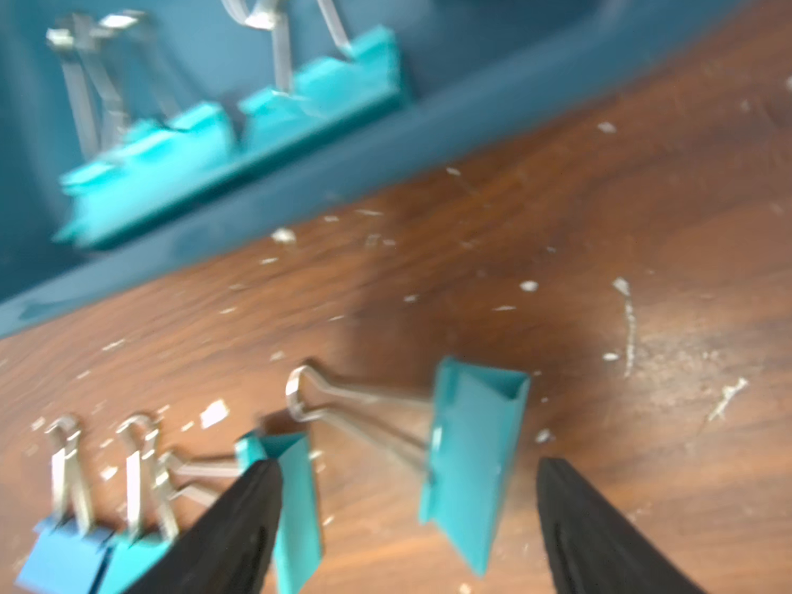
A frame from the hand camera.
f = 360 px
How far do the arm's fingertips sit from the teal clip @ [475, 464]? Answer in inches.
0.9 inches
